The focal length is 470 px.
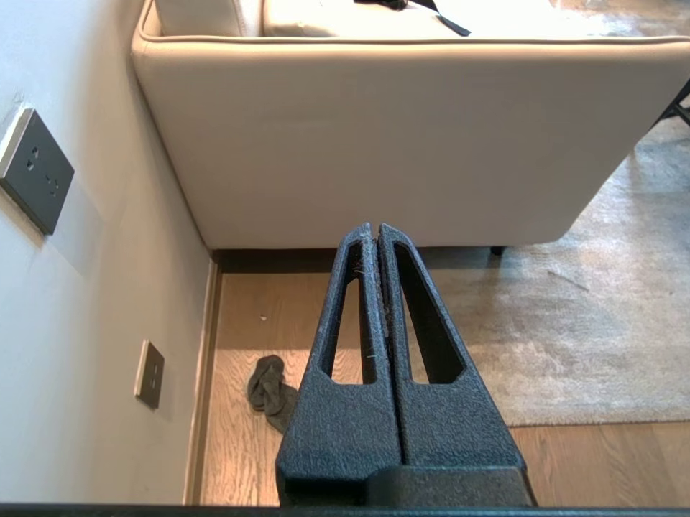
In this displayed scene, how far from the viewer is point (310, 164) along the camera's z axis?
0.844m

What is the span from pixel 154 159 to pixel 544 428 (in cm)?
98.2

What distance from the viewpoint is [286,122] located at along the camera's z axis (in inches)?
29.70

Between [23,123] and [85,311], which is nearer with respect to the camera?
[23,123]

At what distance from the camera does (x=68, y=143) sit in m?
0.482

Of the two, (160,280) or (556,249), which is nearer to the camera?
(160,280)

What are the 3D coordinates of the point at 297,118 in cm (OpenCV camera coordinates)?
(-7.5, -22.2, 74.7)

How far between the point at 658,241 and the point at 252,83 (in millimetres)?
1224

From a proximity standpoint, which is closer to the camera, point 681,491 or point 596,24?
point 681,491

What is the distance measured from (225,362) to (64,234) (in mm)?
694

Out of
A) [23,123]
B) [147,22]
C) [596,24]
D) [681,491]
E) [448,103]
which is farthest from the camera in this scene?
[596,24]

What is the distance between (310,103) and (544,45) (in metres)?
0.346

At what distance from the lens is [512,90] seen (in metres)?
0.724

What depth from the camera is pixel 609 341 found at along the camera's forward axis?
3.840 feet

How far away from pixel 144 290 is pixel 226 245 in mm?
385

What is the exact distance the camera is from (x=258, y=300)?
1197 mm

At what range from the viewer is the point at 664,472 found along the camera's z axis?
40.25 inches

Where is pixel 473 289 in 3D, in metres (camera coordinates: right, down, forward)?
(0.332, 0.081, 1.227)

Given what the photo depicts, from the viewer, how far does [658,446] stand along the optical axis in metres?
1.049

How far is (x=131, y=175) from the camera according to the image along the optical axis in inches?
25.72

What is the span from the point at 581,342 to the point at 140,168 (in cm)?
106.2

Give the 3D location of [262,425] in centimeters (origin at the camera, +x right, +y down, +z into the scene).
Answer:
(-18.5, 37.4, 103.9)

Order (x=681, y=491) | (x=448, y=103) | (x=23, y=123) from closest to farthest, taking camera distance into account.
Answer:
(x=23, y=123) < (x=448, y=103) < (x=681, y=491)
